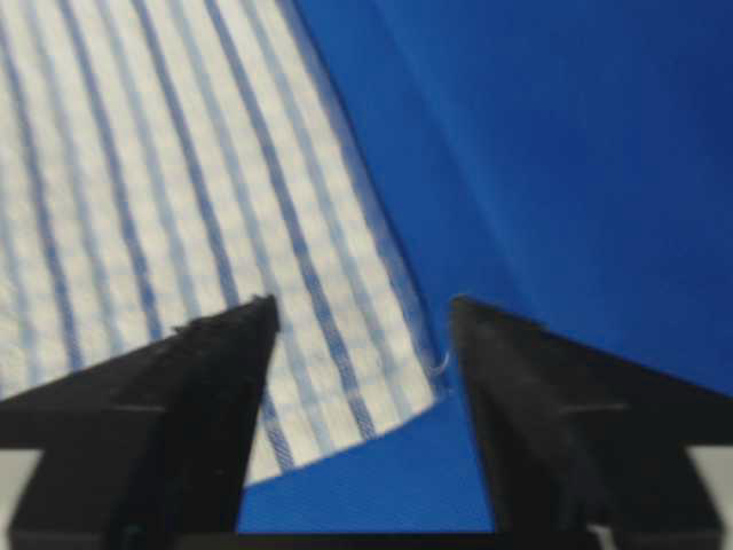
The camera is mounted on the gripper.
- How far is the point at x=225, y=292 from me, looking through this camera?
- 25.8 centimeters
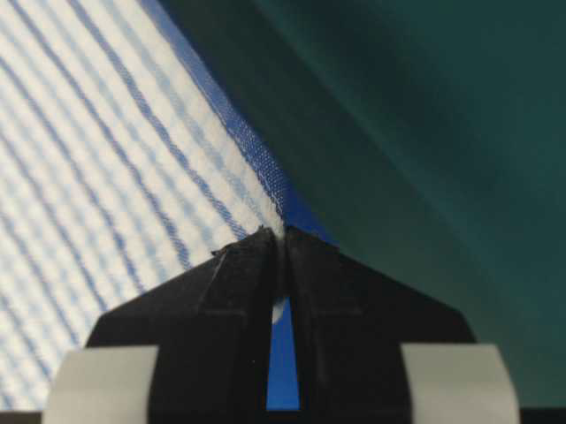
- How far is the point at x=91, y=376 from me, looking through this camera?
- 7.6 centimeters
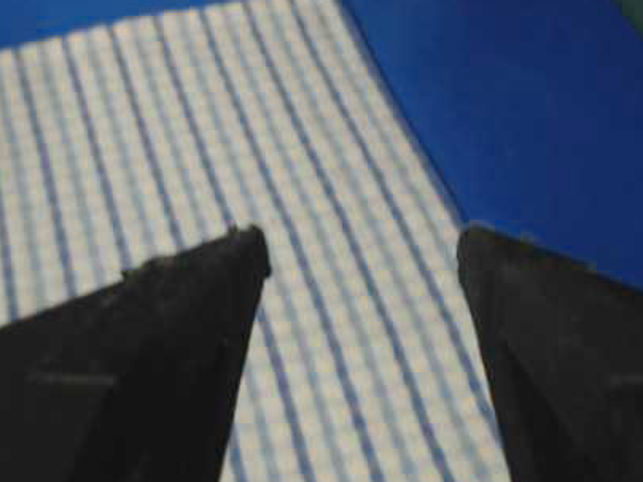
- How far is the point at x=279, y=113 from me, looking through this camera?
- 56.2 centimeters
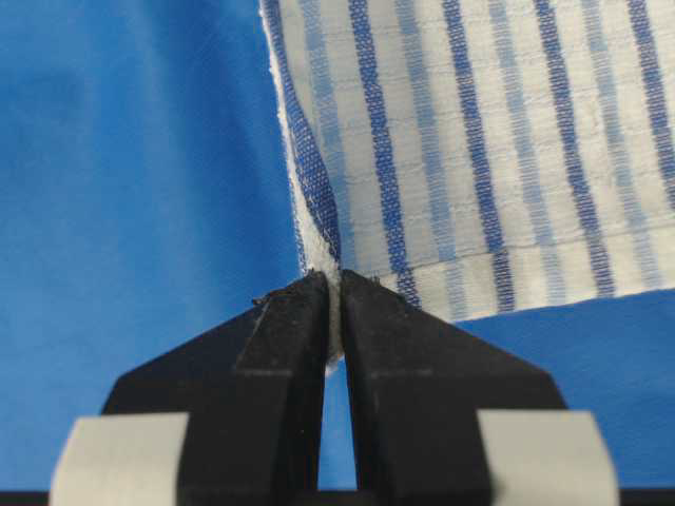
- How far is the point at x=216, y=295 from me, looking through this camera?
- 22.8 centimeters
